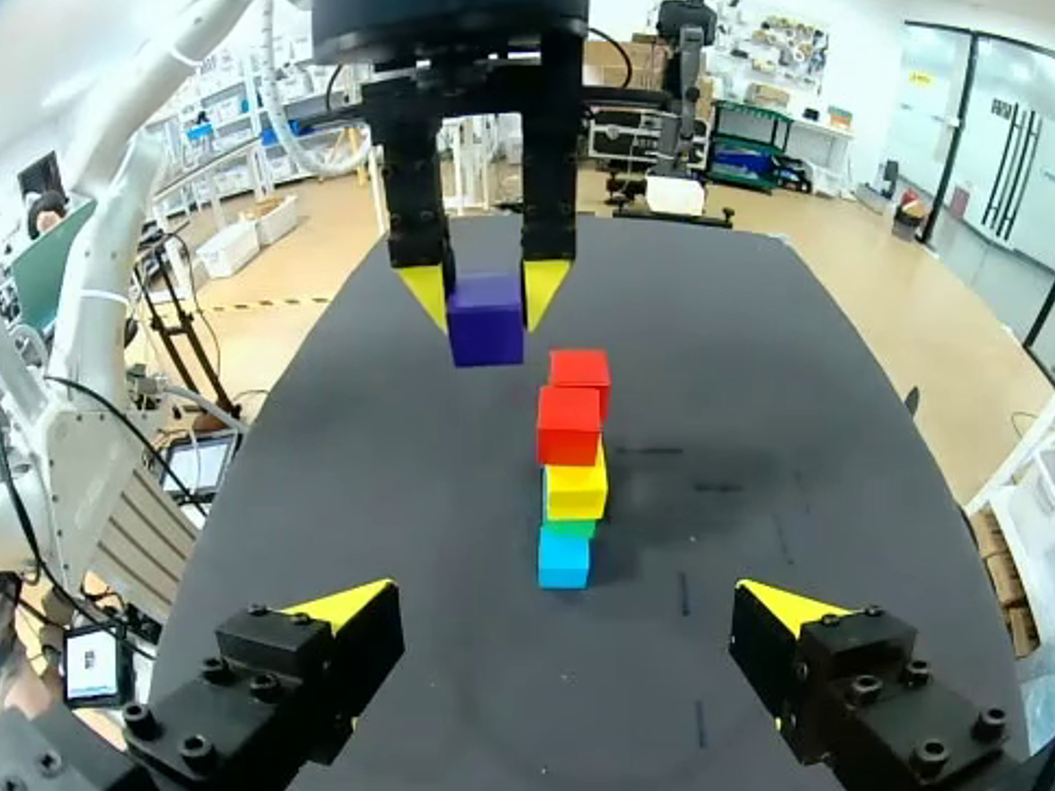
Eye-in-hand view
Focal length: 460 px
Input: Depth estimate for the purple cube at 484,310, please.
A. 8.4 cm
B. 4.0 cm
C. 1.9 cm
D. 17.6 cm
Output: D
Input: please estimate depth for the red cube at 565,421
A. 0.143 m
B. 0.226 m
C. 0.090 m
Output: B
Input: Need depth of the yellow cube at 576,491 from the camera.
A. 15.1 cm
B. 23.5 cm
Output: B
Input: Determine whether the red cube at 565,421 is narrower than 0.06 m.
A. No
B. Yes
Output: B
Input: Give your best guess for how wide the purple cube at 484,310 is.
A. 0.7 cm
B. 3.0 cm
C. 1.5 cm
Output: B
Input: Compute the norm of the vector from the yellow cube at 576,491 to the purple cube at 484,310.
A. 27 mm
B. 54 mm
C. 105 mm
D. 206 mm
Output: C
